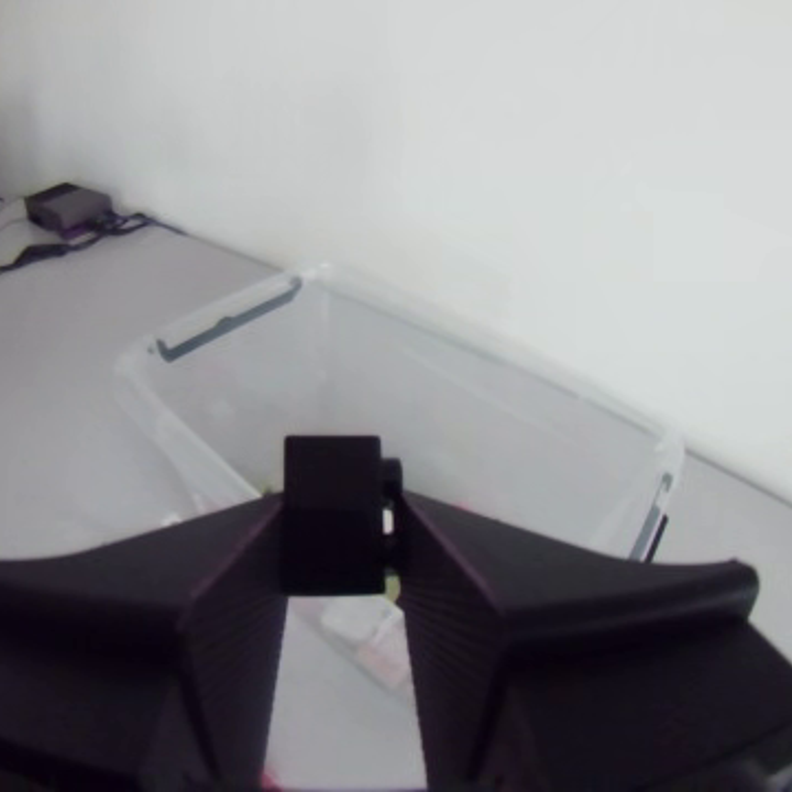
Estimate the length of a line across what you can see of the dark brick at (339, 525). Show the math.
Physical size ≈ 3.4 cm
Edges: (339, 436), (339, 595)
Size in pixels = 595 − 436 = 159 px
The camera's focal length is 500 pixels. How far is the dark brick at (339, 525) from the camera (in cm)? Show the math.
Depth = focal length × physical size / size in pixels = 500 × 3.4 / 159 = 10.7 cm
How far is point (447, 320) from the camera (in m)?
0.312
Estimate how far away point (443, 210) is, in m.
0.531
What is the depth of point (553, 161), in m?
0.427
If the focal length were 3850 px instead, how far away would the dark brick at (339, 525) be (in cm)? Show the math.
Depth = focal length × physical size / size in pixels = 3850 × 3.4 / 159 = 82.3 cm
